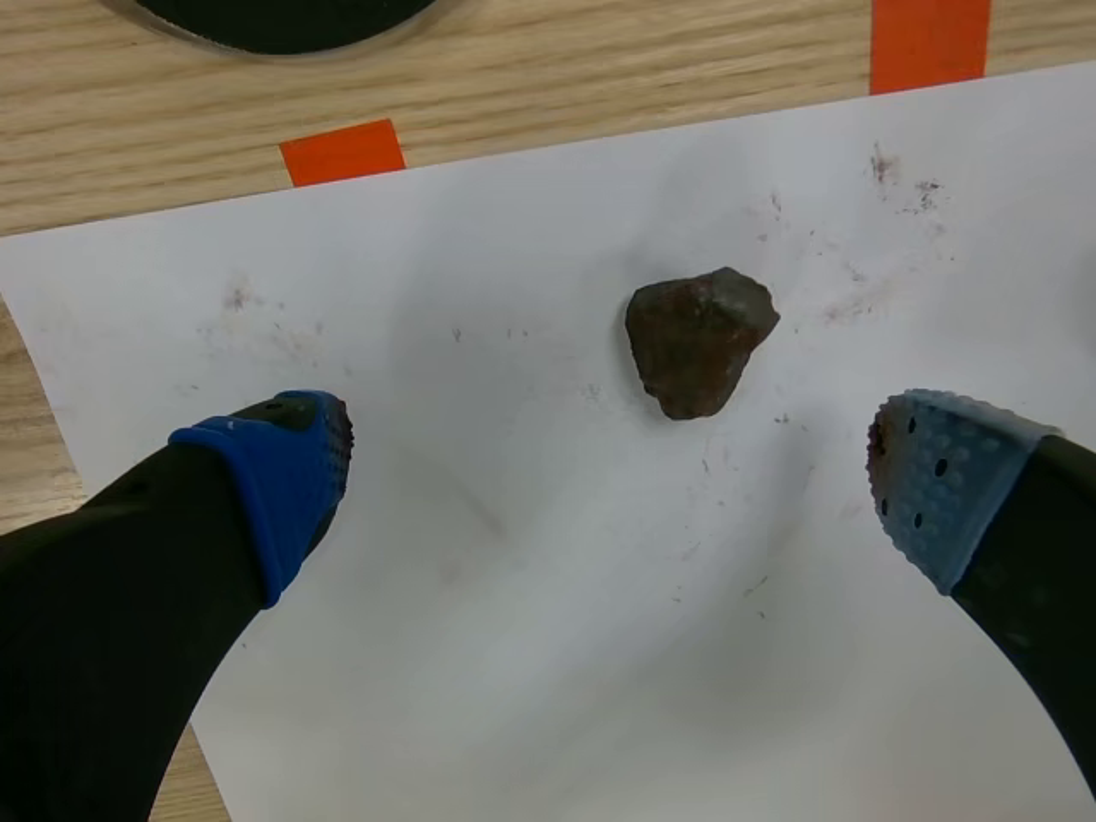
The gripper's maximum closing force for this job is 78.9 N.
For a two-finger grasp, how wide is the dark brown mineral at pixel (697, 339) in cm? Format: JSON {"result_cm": 2.6}
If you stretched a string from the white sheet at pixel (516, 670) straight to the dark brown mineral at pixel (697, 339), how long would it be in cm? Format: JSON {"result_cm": 9.2}
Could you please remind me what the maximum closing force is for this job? 78.9 N
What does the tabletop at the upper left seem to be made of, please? Wood, or a wood-look surface
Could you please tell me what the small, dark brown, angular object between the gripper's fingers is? A rock
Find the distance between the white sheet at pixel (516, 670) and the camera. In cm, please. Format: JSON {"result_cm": 16.0}
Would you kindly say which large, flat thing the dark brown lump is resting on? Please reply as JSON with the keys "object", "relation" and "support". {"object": "dark brown lump", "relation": "on", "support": "white sheet of paper"}
